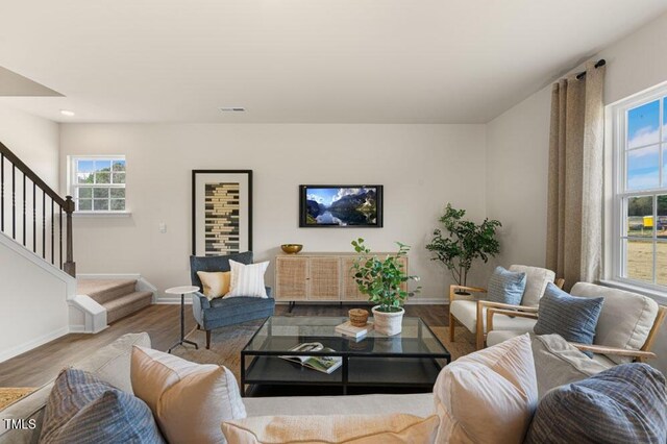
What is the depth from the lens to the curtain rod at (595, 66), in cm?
269.9
